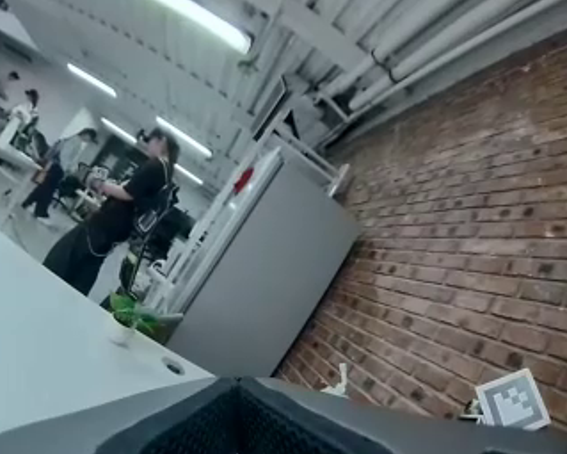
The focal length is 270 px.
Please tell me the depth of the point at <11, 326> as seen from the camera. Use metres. 0.245 m
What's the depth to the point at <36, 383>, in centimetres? 20.5 cm
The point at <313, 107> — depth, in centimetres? 246.8 cm
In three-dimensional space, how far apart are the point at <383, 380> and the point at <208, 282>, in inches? 28.2 in
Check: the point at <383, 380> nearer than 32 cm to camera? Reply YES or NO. NO
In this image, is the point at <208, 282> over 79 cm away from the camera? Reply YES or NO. YES
